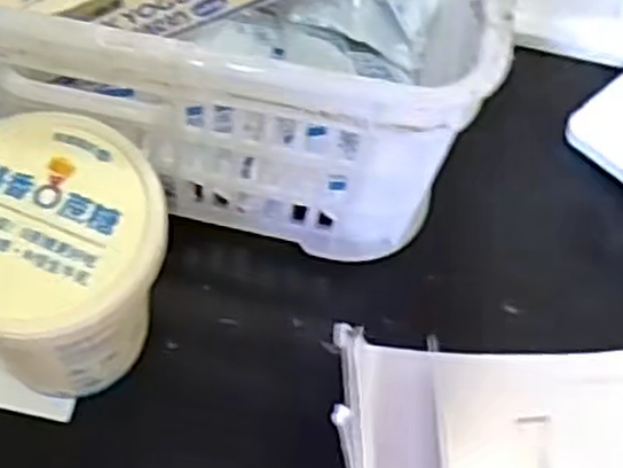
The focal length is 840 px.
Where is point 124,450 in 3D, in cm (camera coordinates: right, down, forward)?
(-10.9, 12.4, 48.3)

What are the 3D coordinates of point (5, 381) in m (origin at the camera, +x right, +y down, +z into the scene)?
(-0.177, 0.085, 0.473)

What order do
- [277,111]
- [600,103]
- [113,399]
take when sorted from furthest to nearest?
[600,103]
[113,399]
[277,111]

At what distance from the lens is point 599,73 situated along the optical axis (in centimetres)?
62.6

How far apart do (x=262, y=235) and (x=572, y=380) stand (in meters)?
0.198

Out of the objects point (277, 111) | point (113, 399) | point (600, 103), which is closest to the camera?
point (277, 111)

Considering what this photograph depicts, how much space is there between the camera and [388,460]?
1.568 ft

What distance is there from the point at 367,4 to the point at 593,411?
29.5cm

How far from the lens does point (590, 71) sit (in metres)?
0.627

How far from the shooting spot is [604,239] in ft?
1.850

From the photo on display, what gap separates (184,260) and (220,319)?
0.047 m

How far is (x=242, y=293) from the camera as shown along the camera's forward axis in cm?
52.9

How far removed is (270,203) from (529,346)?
0.177 meters

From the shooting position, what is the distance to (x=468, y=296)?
1.783 ft

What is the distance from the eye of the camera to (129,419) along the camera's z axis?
1.597 feet

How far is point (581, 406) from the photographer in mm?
505

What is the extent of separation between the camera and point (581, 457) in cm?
49.0

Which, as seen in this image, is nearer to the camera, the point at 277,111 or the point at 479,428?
the point at 277,111

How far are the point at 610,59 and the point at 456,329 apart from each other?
0.238m

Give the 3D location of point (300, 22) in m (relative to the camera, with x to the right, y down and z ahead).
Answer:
(-0.009, -0.147, 0.580)

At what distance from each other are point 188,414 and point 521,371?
0.195 metres
